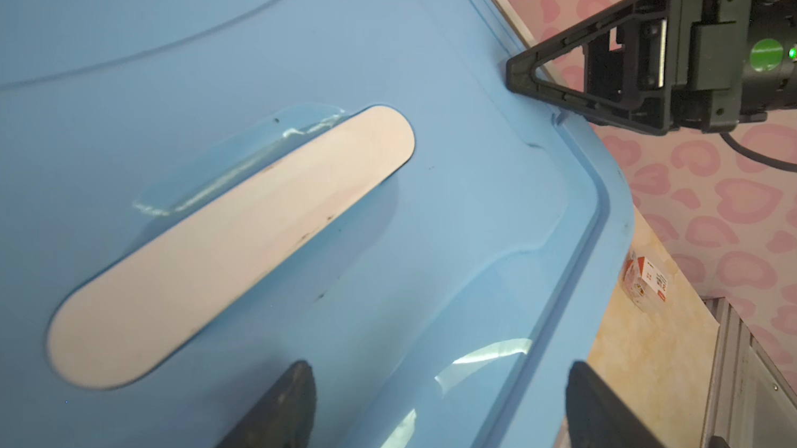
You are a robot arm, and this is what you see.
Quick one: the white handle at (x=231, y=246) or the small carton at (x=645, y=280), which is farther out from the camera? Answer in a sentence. Of the small carton at (x=645, y=280) and the white handle at (x=231, y=246), the more remote from the camera is the small carton.
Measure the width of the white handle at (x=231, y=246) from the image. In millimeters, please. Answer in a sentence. In reality, the white handle at (x=231, y=246) is 25 mm wide.
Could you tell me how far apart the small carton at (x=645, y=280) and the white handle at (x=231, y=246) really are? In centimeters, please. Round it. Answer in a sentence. The white handle at (x=231, y=246) lies at a distance from the small carton at (x=645, y=280) of about 49 cm.
